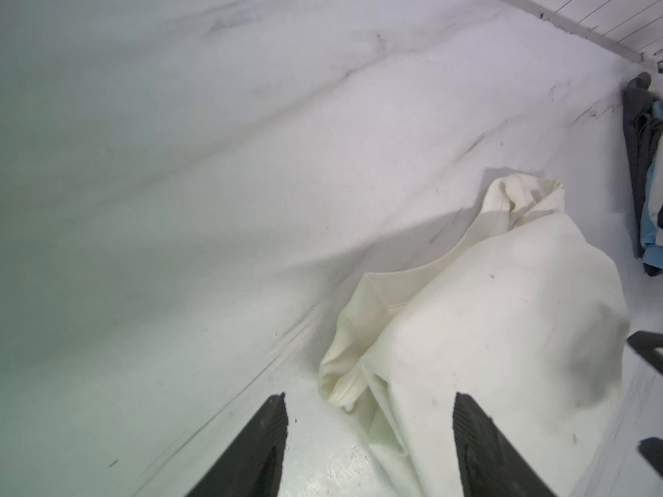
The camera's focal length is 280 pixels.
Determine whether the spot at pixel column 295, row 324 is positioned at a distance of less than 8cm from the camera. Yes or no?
no

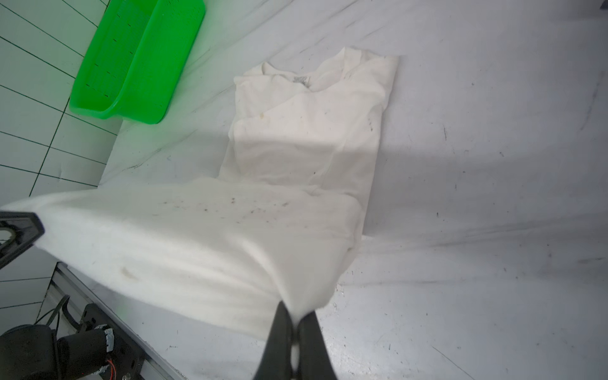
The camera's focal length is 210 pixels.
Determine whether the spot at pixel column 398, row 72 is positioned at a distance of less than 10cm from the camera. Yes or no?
no

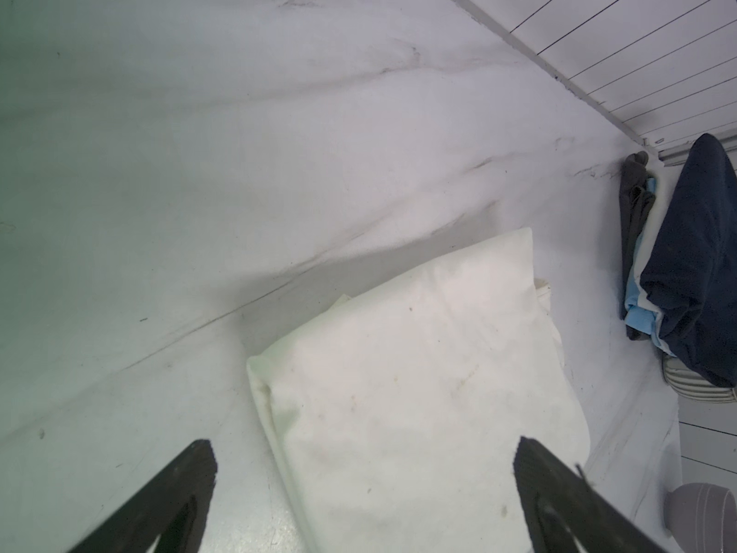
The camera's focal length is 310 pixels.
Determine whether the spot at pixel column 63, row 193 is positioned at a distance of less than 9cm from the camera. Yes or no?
no

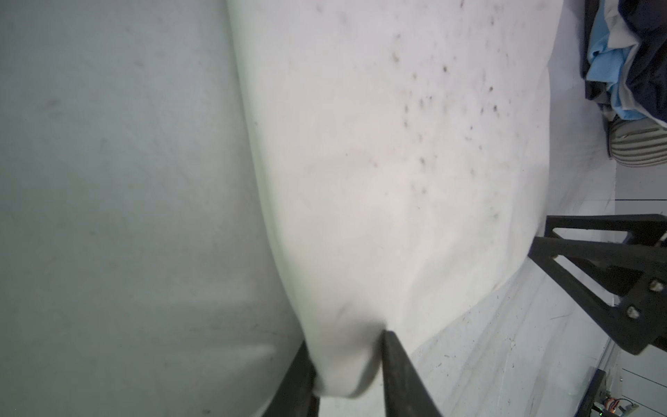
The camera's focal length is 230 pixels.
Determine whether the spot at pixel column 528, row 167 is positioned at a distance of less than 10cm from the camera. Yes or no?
no

